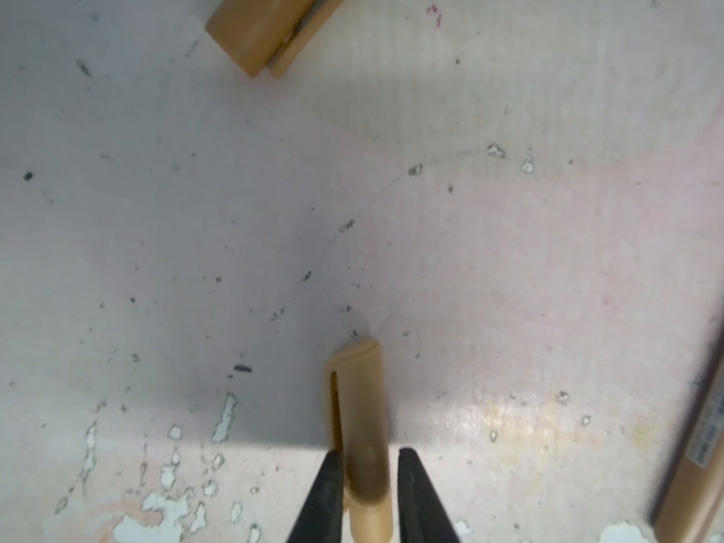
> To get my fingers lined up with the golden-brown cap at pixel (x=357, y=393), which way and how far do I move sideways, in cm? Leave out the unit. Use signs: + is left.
0.3
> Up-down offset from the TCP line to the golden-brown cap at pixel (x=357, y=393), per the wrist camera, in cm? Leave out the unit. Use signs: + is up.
1.8
